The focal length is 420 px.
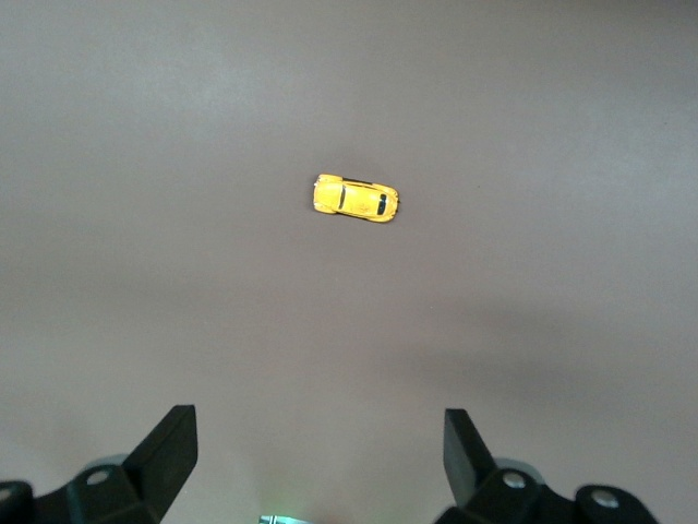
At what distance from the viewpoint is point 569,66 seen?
0.505m

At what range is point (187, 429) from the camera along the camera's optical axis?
0.144m

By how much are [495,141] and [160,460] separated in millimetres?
514

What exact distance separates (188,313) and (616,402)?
0.613 m

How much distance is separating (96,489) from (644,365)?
666 millimetres

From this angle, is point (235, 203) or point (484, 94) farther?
point (235, 203)

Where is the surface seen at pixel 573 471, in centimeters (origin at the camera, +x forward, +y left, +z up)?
(60.9, -32.3, -30.2)

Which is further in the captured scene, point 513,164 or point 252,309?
point 252,309

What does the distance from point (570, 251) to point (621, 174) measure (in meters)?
0.112

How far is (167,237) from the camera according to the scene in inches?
22.49

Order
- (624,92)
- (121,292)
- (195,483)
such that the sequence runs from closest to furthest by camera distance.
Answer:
(624,92) → (121,292) → (195,483)

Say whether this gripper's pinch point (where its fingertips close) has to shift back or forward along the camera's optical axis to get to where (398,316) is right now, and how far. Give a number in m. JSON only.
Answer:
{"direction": "forward", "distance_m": 0.414}

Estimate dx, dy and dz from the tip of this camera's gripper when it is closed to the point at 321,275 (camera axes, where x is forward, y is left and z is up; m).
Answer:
(0.409, 0.030, 0.044)

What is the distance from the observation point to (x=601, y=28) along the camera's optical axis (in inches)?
19.47

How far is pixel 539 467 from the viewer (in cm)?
61.1

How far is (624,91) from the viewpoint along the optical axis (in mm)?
507

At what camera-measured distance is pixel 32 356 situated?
2.024 feet

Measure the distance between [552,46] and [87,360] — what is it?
2.476 feet

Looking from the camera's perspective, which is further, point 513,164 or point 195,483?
point 195,483

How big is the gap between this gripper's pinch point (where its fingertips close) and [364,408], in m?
0.469

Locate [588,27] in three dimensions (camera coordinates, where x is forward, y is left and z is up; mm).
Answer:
(495, -280, 279)

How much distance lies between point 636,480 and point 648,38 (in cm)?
59.4

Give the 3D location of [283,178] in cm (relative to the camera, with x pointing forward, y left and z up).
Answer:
(54.9, 8.9, 11.1)

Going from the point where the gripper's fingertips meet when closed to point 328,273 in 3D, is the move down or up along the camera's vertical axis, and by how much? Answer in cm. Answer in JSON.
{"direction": "up", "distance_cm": 4.7}

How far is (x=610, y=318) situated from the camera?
563mm

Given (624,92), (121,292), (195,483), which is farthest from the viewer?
(195,483)

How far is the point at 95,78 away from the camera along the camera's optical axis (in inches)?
21.04
